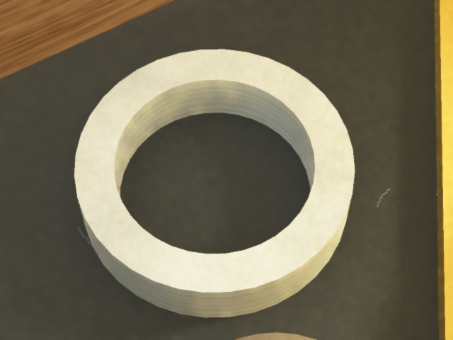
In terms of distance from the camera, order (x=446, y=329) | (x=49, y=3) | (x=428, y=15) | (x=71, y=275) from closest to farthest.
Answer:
(x=446, y=329), (x=71, y=275), (x=428, y=15), (x=49, y=3)

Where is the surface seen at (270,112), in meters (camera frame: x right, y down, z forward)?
(0.018, -0.023, 0.414)

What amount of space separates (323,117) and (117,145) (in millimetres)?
80

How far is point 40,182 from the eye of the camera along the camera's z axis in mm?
411

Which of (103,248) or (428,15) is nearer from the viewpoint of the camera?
(103,248)

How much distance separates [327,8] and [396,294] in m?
0.14

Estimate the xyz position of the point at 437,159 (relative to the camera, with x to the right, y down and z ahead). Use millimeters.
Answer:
(85, -4, 412)

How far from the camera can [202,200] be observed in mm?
407

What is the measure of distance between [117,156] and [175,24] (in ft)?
0.27

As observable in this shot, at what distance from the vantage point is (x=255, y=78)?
1.334 ft

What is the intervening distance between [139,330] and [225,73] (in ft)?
0.35

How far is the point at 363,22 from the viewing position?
45.0cm

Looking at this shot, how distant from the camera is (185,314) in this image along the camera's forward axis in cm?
38.3

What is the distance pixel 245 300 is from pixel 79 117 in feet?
0.36

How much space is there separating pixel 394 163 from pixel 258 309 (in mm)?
85

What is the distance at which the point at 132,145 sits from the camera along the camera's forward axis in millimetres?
412

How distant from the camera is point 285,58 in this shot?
17.35 inches

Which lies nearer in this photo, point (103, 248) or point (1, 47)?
point (103, 248)

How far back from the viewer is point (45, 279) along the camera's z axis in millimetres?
390

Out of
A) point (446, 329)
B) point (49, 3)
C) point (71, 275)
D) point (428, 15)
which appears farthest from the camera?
point (49, 3)

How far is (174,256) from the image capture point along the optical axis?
14.49 inches

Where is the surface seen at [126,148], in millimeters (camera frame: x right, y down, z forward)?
(-40, -9, 406)
